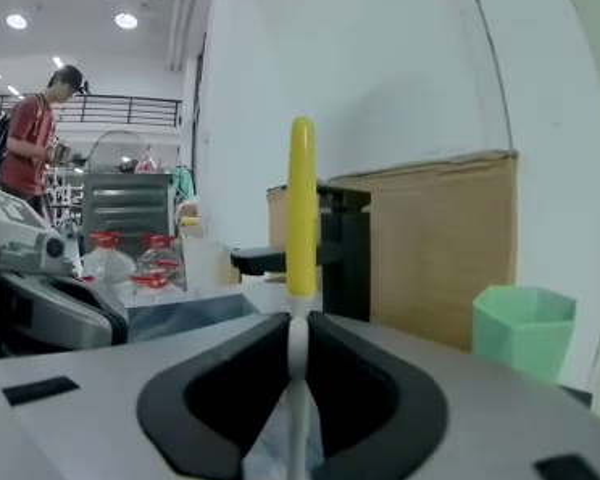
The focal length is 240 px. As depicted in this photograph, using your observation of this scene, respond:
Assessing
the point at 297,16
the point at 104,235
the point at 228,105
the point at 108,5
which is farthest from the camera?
the point at 108,5

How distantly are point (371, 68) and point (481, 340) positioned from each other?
432mm

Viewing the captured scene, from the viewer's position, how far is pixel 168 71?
4913 mm

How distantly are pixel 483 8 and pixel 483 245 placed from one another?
270 mm

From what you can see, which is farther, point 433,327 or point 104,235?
point 104,235

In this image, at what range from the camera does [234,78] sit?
1.088 meters

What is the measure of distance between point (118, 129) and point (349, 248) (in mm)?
6751

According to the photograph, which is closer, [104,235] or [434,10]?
[434,10]

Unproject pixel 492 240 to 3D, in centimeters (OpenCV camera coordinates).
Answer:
(18.9, 0.7, 20.6)

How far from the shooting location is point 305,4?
49.0 cm

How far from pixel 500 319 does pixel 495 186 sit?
149mm

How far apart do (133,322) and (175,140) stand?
640.4cm

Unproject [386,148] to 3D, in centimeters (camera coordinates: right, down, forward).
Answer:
(14.1, -14.4, 36.2)

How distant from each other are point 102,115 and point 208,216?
5.551m

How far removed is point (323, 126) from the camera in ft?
1.635

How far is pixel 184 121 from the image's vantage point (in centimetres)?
484.0

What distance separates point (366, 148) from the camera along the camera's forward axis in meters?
0.398

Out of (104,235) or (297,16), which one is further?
(104,235)

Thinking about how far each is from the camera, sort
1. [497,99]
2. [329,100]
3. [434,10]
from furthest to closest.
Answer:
[329,100]
[434,10]
[497,99]

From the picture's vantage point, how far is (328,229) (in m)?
0.271

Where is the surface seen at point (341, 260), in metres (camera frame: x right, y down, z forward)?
(0.044, 0.022, 0.263)

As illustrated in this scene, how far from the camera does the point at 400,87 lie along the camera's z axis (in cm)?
31.6

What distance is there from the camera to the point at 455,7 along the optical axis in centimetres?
20.1
